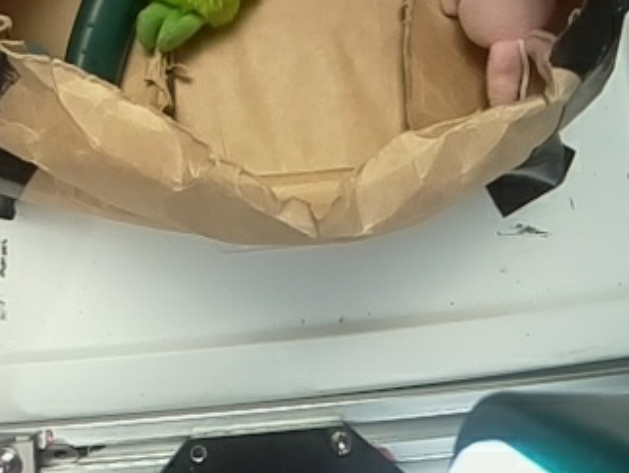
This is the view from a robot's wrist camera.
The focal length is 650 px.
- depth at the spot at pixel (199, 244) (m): 0.288
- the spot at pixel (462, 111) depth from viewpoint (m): 0.305
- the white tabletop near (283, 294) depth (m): 0.292
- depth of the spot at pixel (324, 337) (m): 0.293
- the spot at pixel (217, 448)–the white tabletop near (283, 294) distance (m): 0.073
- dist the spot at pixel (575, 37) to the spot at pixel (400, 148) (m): 0.059
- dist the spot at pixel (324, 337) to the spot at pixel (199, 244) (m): 0.070
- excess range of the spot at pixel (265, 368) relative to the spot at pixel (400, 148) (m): 0.096
